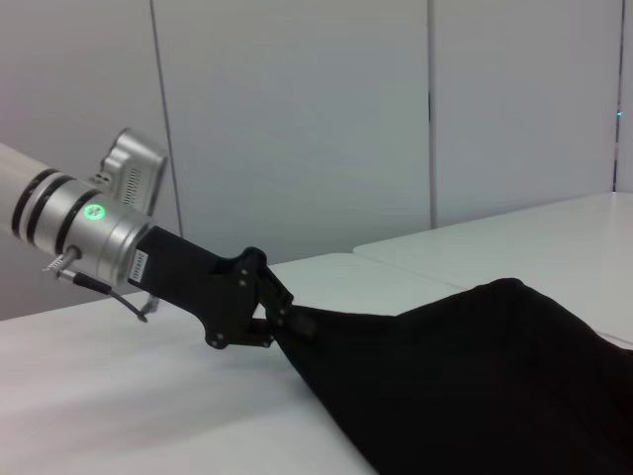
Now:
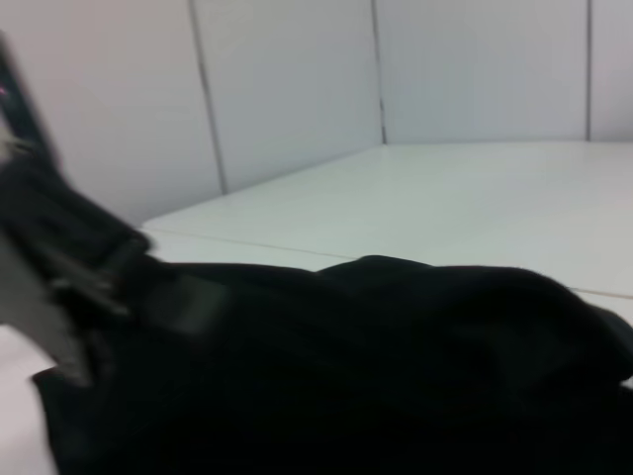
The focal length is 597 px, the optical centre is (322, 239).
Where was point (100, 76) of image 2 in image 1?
[336, 104]
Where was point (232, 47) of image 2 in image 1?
[465, 81]
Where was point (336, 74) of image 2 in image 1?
[572, 113]
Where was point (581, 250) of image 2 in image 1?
out of view
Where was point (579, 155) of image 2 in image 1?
out of view
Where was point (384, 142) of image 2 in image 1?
[613, 190]
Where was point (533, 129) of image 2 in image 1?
out of view
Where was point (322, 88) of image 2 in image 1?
[554, 127]
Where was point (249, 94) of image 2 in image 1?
[475, 129]
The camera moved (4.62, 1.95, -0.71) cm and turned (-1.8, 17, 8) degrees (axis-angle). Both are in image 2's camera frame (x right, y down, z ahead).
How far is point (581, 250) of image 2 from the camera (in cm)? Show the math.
In image 1: out of view, so can't triangulate
Depth ~ 51.0 cm
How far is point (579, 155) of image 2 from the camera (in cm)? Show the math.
In image 1: out of view, so can't triangulate
Depth ~ 87.5 cm
